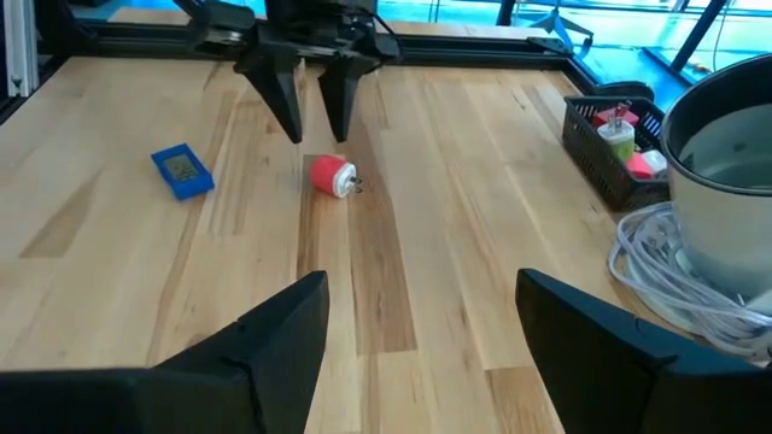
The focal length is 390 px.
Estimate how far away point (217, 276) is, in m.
0.304
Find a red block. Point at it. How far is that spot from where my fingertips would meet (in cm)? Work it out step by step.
Where the fingertips would meet: at (431, 283), depth ≈ 10.9 cm
Red block: at (328, 174), depth ≈ 36.3 cm
Ahead = object depth - fingertip depth = 36.3 - 10.9 = 25.4 cm
Right of the fingertips ≈ -7.1 cm
Down from the fingertips ≈ -5.8 cm
Total distance = sqrt(ahead^2 + right^2 + down^2) = sqrt(25.4^2 + (-7.1)^2 + (-5.8)^2) = 27.0 cm
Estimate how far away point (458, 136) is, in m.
0.470
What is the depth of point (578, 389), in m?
0.078
